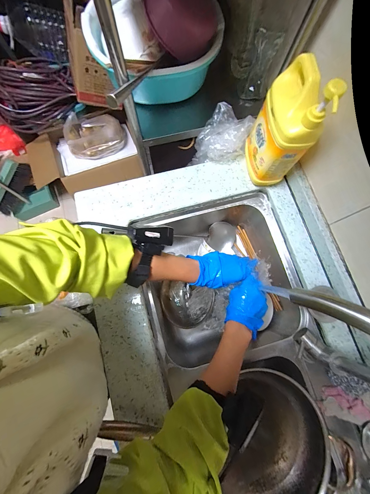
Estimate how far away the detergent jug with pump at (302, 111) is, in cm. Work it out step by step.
Endpoints: (319, 68), (249, 178)
Physical span: about 27.8 cm
Span in pixels = sqrt((319 - 249)^2 + (178 - 68)^2) = 130 px
Focal length: about 200 px
Distance = focal length * physical span / span in pixels = 200 * 27.8 / 130 = 42.8 cm
